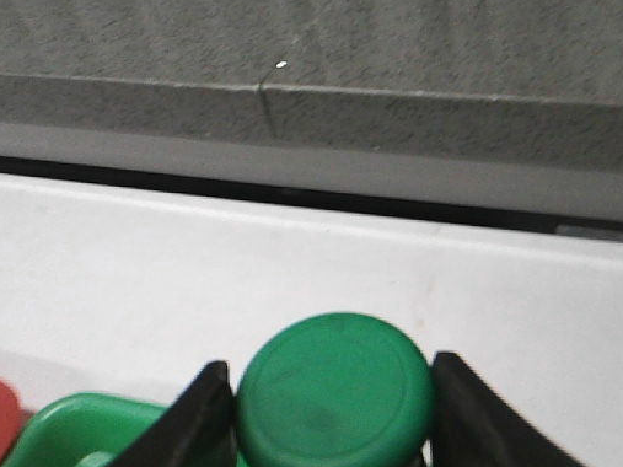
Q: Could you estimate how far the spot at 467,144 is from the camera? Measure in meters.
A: 0.338
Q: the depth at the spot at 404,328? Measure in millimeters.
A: 332
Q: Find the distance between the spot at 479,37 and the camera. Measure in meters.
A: 0.370
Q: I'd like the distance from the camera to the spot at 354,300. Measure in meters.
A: 0.354
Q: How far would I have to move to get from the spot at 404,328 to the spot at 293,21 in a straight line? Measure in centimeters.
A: 23.5
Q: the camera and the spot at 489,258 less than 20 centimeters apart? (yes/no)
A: No.
